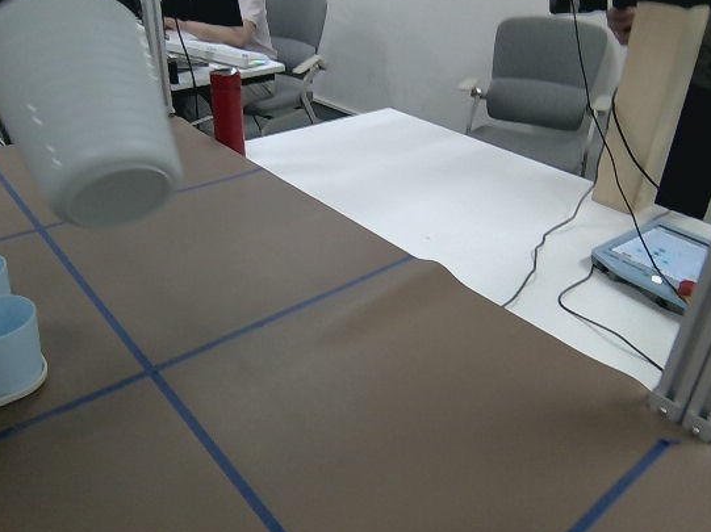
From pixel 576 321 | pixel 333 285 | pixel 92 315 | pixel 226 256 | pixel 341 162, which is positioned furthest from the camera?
pixel 341 162

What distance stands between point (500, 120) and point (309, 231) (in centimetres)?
202.9

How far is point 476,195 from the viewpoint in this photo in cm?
131.2

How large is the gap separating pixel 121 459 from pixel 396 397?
0.886ft

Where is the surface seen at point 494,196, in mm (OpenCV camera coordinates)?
(299, -150, 1308)

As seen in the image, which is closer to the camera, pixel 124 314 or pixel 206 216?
pixel 124 314

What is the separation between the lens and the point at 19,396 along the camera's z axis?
60.8 centimetres

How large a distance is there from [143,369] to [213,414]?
0.356 feet

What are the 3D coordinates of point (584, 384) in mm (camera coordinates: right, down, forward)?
(245, 126, 657)

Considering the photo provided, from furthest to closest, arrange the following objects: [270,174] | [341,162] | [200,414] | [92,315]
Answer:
1. [341,162]
2. [270,174]
3. [92,315]
4. [200,414]

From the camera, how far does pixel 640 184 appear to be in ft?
4.00

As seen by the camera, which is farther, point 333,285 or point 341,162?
point 341,162

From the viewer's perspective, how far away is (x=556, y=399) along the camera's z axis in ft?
2.09

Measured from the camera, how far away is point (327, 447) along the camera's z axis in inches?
22.64

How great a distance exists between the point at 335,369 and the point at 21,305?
1.090ft

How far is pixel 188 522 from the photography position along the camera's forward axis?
1.651 feet

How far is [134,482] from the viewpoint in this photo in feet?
1.75

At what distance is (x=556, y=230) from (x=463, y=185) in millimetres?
251

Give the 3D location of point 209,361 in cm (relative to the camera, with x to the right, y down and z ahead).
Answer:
(-16.1, 10.6, 67.1)

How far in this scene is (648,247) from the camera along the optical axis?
42.34 inches

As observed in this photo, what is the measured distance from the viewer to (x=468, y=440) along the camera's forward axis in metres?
0.59

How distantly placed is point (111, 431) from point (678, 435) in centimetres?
54.7

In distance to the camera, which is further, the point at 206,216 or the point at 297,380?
the point at 206,216
